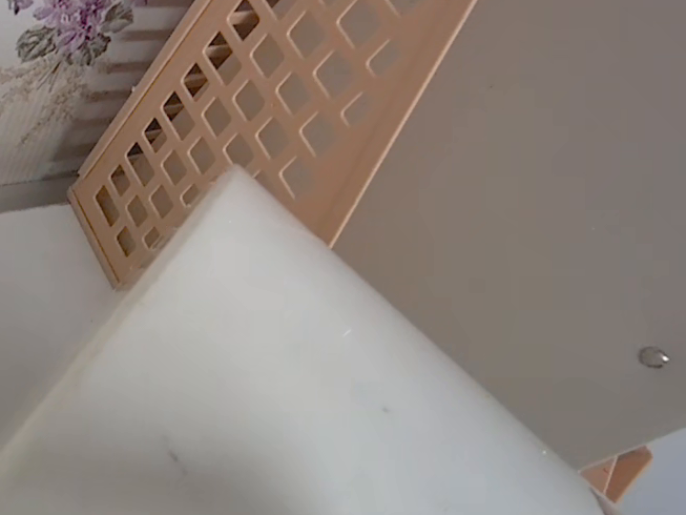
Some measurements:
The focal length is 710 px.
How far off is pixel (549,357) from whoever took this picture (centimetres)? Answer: about 34.5 centimetres
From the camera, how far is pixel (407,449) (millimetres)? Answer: about 155 millimetres
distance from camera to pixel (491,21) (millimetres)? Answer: about 333 millimetres
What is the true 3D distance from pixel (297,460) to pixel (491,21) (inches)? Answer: about 9.6 inches
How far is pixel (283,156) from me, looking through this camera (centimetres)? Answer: about 33.3 centimetres
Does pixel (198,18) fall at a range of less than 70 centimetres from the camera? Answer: yes
